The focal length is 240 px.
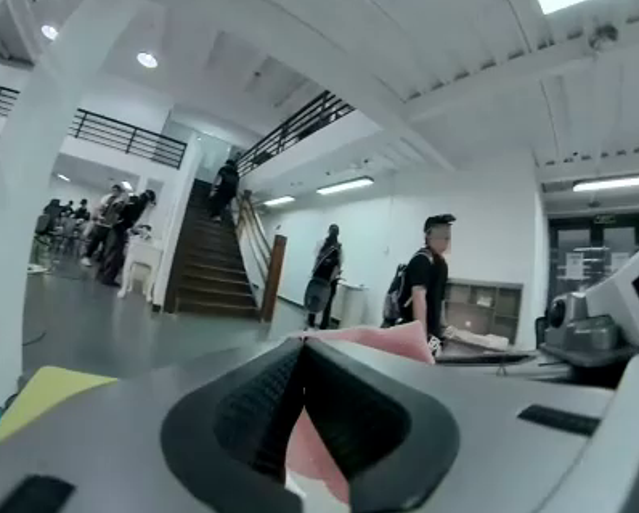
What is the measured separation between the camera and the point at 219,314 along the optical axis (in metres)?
3.04

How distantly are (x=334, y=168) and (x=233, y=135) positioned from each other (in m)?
3.80

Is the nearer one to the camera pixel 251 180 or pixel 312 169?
pixel 312 169

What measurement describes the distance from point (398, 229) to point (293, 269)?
2316 mm

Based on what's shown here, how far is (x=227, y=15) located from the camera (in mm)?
1022

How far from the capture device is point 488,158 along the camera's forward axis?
2.53 m

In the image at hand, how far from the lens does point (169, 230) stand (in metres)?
2.66

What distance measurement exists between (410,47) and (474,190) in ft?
6.30

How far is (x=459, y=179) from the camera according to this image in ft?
9.17

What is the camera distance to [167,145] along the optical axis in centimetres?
488.4

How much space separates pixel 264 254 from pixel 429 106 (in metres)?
3.02

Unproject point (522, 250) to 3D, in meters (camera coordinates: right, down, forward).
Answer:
(2.152, -0.001, 2.207)

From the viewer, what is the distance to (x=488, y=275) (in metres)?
2.45

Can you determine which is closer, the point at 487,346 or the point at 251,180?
the point at 487,346

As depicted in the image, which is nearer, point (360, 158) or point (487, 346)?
point (487, 346)

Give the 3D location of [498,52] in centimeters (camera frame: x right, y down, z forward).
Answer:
(136.0, -142.3, 119.0)

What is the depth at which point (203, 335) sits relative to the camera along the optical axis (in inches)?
90.83
